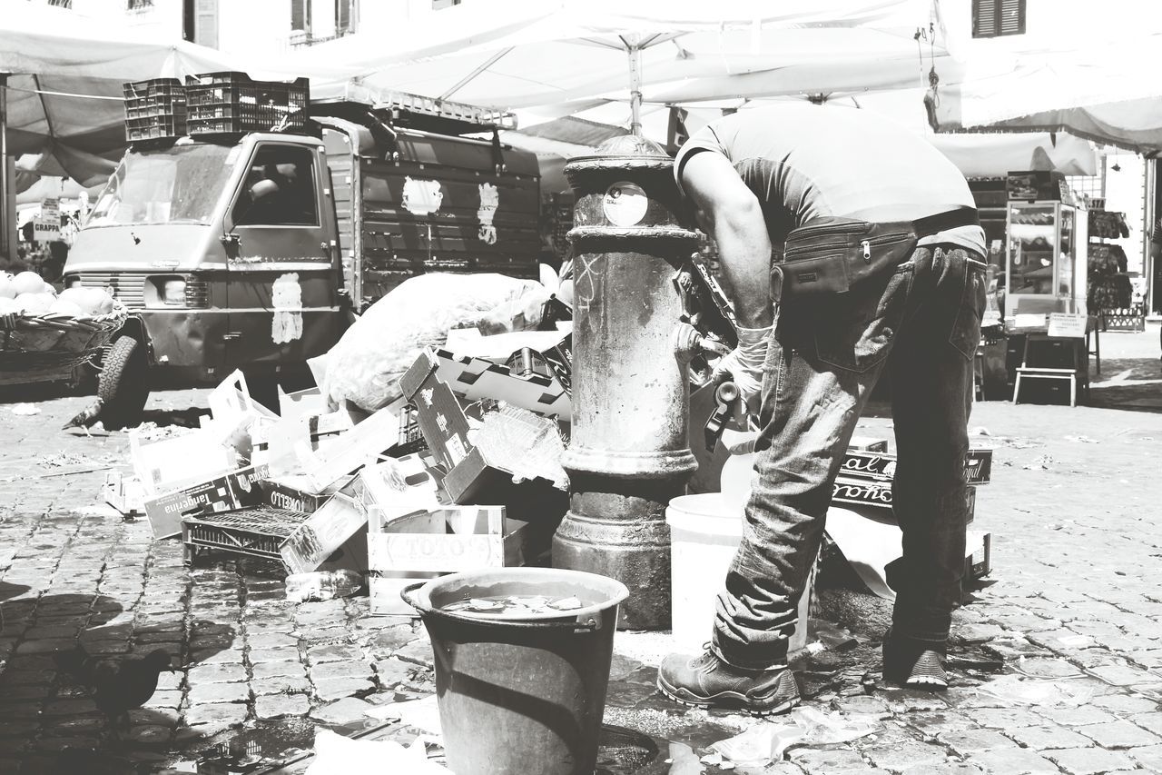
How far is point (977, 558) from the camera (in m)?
4.59
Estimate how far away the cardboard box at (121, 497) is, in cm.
589.8
